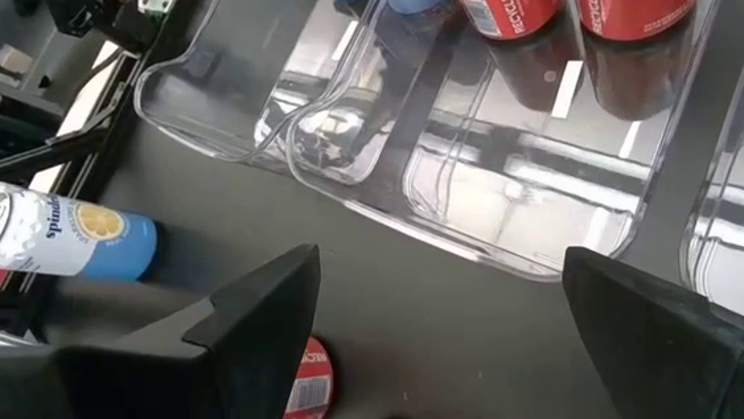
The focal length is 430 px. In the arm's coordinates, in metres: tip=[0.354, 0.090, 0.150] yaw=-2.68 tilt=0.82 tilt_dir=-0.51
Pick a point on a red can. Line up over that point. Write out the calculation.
Red can: pixel (308, 380)
Going straight down, the gripper lands at: (566, 285)
Error right in the picture ≈ -0.150 m
Error up in the picture ≈ -0.055 m
Picture right, in the arm's axes = (cos(yaw), sin(yaw)) = (cos(-2.68), sin(-2.68)) = (-0.895, -0.445)
Picture up, in the arm's axes = (-sin(yaw), cos(yaw)) = (0.445, -0.895)
Move = error right × picture right + error up × picture up = -0.150 × (-0.895, -0.445) + (-0.055) × (0.445, -0.895) = (0.110, 0.116) m
Goal = tip + move = (0.354, 0.090) + (0.110, 0.116) = (0.464, 0.206) m
Length of the move = √(0.110² + 0.116²) = 0.160 m
Lined up already (within 0.02 m)? 0.160 ≥ 0.02, so no
